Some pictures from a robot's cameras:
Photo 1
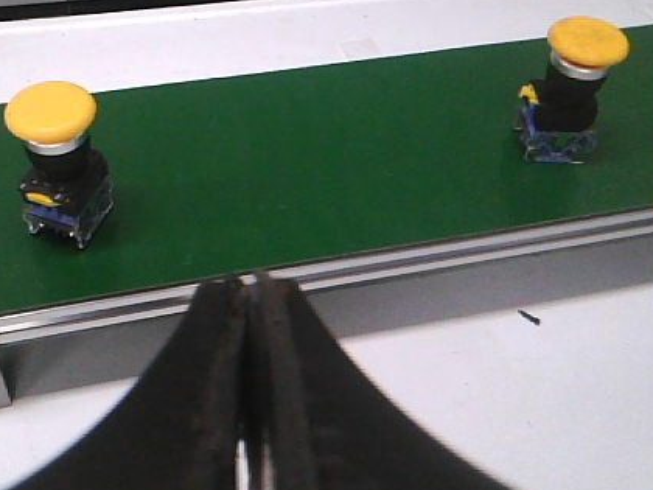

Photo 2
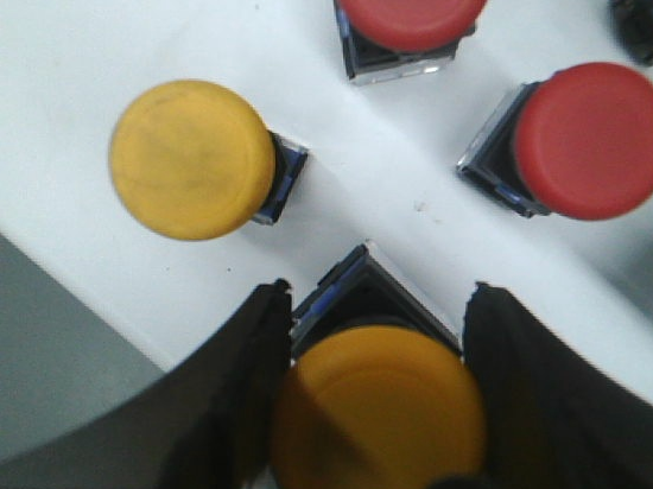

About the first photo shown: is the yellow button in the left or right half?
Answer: Left
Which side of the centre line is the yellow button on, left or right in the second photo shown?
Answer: Left
